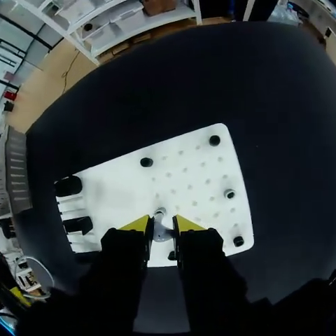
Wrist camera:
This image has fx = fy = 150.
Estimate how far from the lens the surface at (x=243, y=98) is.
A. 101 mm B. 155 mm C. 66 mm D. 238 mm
B
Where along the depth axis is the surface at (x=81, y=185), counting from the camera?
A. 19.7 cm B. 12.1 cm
A
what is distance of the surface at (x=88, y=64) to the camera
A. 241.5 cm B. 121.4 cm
B
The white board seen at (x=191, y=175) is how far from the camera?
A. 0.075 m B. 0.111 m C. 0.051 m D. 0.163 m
D
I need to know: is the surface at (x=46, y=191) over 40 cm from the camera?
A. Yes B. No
B
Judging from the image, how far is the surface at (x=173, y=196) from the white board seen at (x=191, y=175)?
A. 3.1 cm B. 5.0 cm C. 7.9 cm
A
